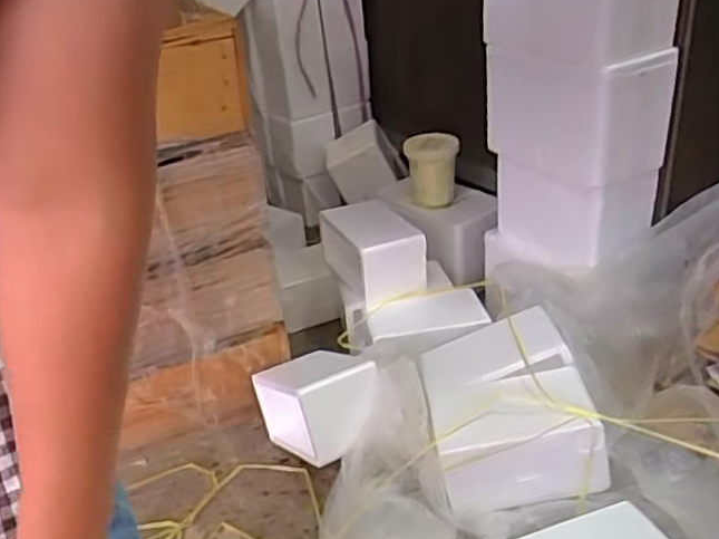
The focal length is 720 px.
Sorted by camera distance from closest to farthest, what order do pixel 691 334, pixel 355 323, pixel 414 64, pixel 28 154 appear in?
pixel 28 154
pixel 691 334
pixel 355 323
pixel 414 64

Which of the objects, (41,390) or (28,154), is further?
(41,390)

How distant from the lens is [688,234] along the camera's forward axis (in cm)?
114.7

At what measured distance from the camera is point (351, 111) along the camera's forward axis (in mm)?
1921

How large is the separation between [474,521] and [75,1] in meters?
0.890

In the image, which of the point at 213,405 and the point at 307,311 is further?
the point at 307,311

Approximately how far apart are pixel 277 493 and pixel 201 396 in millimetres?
198

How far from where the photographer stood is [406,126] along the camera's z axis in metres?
1.811

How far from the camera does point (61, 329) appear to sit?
1.140ft

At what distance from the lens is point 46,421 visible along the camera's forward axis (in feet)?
1.208

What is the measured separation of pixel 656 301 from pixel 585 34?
16.88 inches

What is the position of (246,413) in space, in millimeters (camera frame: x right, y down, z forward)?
(-203, 259, 1277)

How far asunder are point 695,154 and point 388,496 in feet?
2.841

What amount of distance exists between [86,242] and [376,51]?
5.394 ft

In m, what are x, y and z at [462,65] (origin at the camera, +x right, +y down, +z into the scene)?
(0.238, -0.477, 1.703)

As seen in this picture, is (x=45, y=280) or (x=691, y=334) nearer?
(x=45, y=280)

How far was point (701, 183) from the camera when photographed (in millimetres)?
1358

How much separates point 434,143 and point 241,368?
661 mm

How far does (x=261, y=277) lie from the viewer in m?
1.191

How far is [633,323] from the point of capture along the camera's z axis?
1144 mm

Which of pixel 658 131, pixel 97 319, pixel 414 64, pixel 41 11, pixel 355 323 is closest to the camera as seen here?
pixel 41 11

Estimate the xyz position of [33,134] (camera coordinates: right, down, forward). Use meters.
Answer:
(-0.139, -0.057, 0.300)

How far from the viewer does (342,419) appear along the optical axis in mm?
1079
